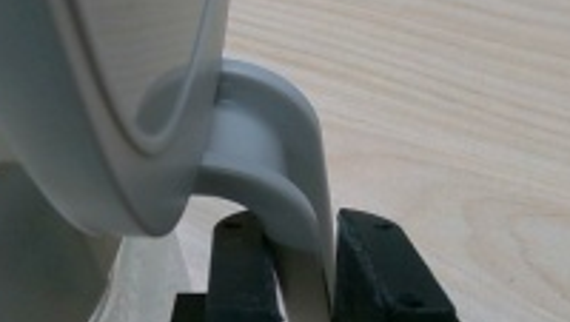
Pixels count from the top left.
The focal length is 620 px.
The camera depth at the lid located at (300,255) is 0.103 m.
By my estimate, the point at (303,158) is 0.105 m from the camera.
distance from the point at (408,135) to the lid located at (300,255) is roughly 0.117 m
